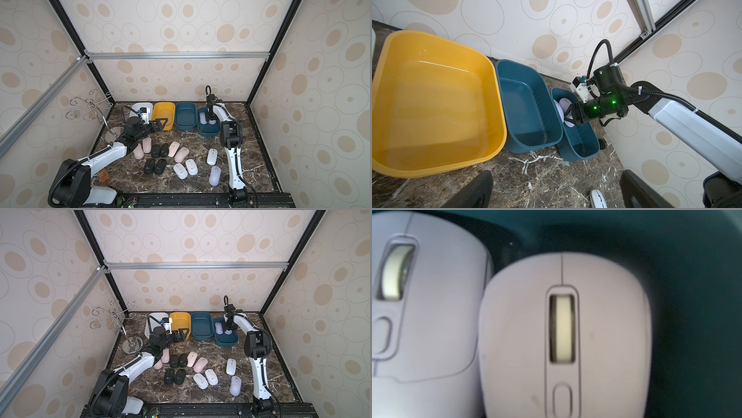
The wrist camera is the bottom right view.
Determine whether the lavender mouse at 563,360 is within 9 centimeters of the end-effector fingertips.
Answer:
yes
